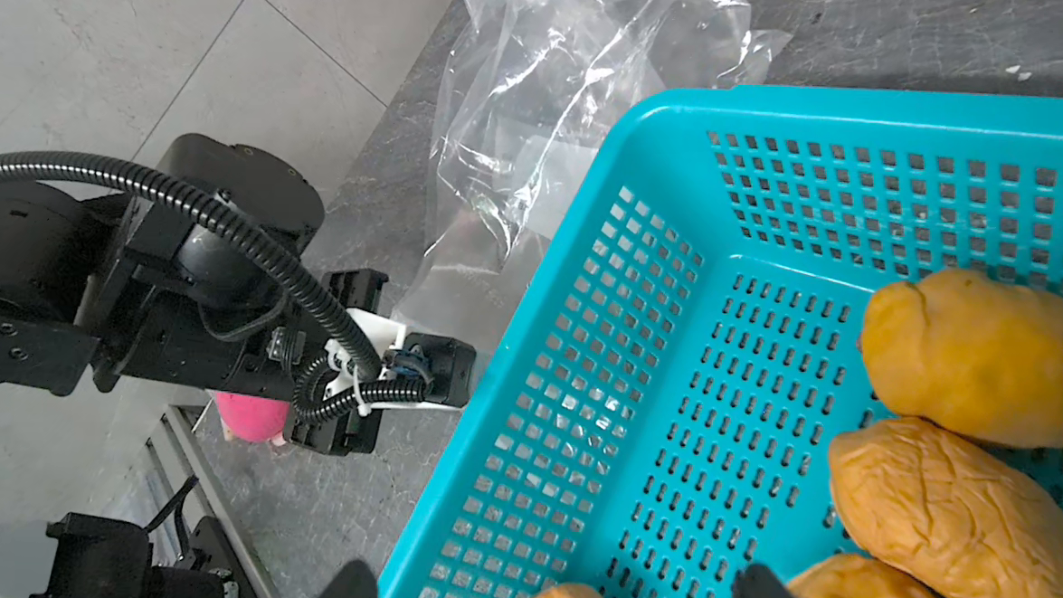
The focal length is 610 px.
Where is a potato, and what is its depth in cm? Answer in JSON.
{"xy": [994, 359], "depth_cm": 22.0}
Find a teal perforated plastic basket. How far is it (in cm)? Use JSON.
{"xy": [632, 472], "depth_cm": 34.5}
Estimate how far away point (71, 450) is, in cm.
67.2
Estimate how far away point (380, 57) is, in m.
0.815
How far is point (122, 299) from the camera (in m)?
0.276
